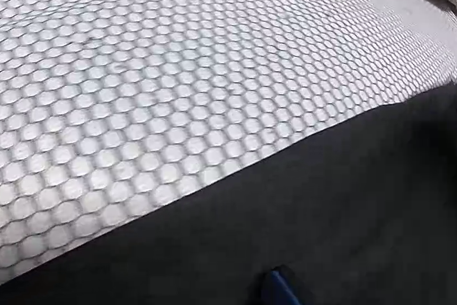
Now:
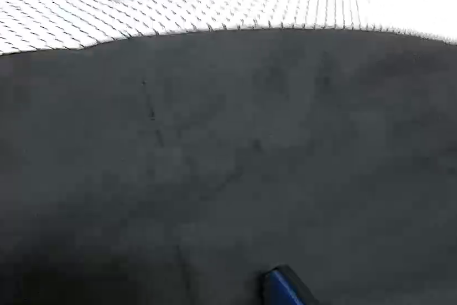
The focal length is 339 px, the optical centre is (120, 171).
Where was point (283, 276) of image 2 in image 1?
on the gripper
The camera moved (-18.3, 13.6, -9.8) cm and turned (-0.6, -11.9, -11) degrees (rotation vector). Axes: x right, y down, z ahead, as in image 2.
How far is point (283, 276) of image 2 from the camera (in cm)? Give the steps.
In image 1: it moves with the camera, so can't triangulate
Depth by eye ≈ 10.1 cm
